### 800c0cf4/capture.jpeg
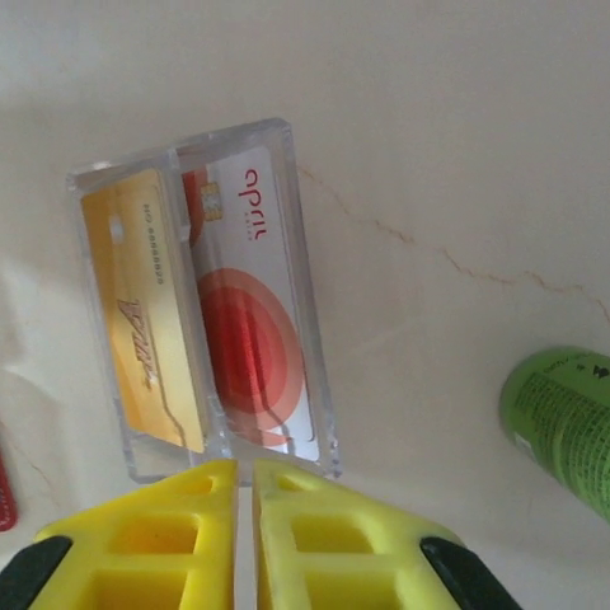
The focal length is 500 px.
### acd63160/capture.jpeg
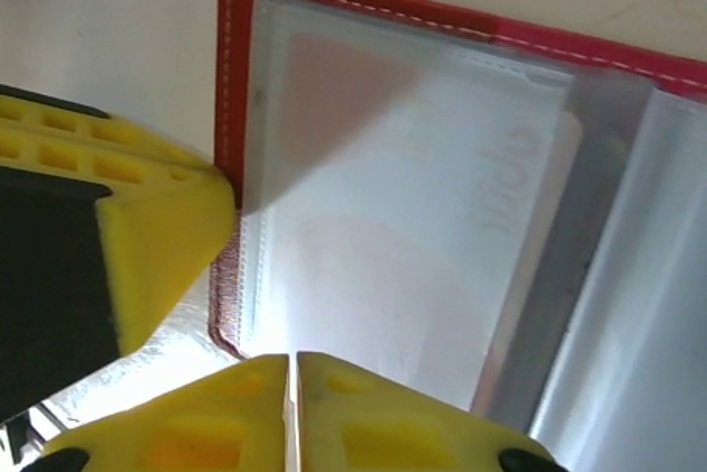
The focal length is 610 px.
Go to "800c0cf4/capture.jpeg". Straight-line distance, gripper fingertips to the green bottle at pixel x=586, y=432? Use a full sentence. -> The green bottle at pixel x=586, y=432 lies roughly 0.122 m from the fingertips.
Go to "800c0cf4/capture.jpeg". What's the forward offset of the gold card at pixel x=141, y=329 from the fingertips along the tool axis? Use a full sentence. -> The axial distance from the jaws to the gold card at pixel x=141, y=329 is 0.078 m.
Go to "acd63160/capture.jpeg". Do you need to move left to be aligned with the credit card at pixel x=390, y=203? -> no
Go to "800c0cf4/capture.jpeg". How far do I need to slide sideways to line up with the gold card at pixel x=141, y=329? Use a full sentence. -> The left/right gap between the gripper fingers and the gold card at pixel x=141, y=329 measures 0.035 m to the left.
